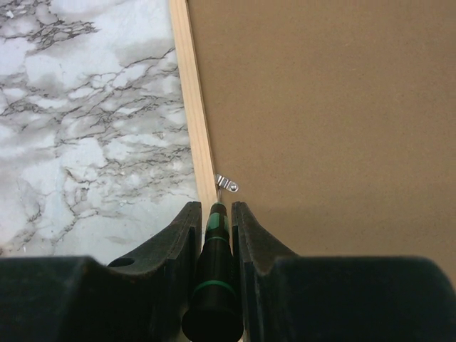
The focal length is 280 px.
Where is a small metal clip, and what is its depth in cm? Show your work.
Pixel: (222, 182)
Edge pixels: (215, 179), (237, 189)
Size in the image = sqrt((237 - 215)^2 + (189 - 179)^2) = 24 px
Physical size ≈ 2.0 cm
Depth = focal length * physical size / size in the image = 280 * 2.0 / 24 = 23.3 cm
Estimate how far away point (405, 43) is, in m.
0.22
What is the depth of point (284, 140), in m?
0.23
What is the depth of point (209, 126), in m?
0.23
